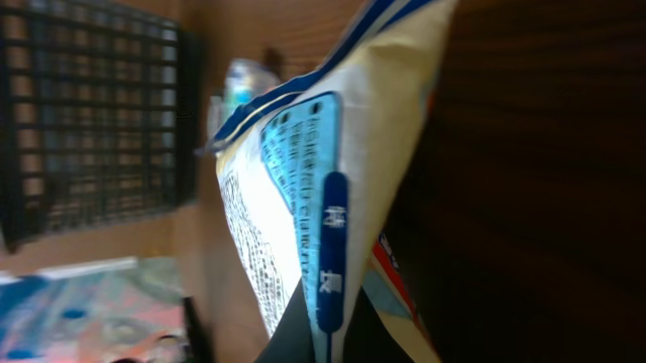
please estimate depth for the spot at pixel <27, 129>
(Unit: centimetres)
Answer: about 44.5cm
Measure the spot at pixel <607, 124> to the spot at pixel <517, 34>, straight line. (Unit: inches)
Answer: about 1.6in
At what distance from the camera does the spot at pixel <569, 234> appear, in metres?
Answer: about 0.095m
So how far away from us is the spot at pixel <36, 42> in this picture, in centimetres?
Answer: about 42.3cm
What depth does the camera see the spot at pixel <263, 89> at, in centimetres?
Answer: about 25.9cm
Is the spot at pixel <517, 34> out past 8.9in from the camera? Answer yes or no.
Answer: no
